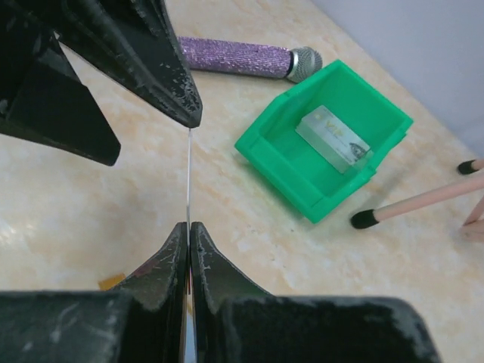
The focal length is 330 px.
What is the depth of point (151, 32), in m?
0.12
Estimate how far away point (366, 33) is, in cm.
59.5
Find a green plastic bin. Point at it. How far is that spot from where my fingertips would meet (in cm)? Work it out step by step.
Where the fingertips would meet: at (190, 229), depth ~ 14.9 cm
Green plastic bin: at (382, 121), depth ~ 39.8 cm
Forward = object depth - fingertip depth = 39.8 - 14.9 = 24.9 cm
Right of the fingertips ~ 22.8 cm
Down from the fingertips ~ -9.7 cm
Total distance = sqrt(forward**2 + right**2 + down**2) = sqrt(24.9**2 + 22.8**2 + (-9.7)**2) = 35.1 cm
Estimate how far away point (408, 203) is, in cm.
33.6
